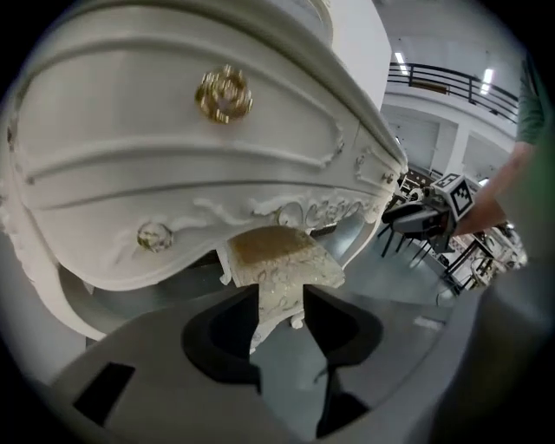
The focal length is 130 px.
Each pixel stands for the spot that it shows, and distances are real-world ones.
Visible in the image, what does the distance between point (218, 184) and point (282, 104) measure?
0.076m

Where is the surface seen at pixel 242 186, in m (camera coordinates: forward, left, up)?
(0.103, 0.029, 0.028)

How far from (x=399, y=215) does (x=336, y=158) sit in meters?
0.243

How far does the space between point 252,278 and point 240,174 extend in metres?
0.218

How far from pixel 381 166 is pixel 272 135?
0.313 metres

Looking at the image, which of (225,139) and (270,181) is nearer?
(225,139)

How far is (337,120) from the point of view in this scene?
0.399 ft

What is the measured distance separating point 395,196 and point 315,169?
1.381 m

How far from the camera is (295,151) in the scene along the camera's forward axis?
0.369 feet

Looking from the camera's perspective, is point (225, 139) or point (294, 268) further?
point (294, 268)

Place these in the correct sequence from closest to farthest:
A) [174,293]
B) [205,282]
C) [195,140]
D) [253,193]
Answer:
[195,140] < [253,193] < [174,293] < [205,282]

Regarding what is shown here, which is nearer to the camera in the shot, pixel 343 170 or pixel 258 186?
pixel 258 186

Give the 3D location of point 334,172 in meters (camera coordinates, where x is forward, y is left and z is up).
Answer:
(0.179, -0.085, 0.073)

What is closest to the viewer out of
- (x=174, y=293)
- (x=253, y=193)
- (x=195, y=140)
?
(x=195, y=140)

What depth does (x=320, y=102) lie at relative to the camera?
94 millimetres

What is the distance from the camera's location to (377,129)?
6.57 inches

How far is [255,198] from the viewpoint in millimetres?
115

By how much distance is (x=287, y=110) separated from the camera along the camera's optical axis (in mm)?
83

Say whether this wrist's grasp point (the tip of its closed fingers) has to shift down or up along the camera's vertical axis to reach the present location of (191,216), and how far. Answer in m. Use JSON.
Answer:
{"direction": "up", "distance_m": 0.057}

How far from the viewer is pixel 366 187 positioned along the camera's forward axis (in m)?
0.273

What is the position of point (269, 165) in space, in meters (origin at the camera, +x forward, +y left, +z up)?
(0.103, 0.007, 0.046)

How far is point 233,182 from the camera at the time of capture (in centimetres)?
9.7

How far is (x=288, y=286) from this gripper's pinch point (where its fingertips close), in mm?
158

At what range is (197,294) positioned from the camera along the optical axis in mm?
507

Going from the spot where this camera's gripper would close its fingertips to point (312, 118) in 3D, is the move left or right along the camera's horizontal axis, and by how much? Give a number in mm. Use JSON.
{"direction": "right", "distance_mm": 25}

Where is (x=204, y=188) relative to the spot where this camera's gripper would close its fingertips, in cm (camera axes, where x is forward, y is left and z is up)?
(-2.7, 5.9, 7.6)

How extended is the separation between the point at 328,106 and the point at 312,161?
0.202ft
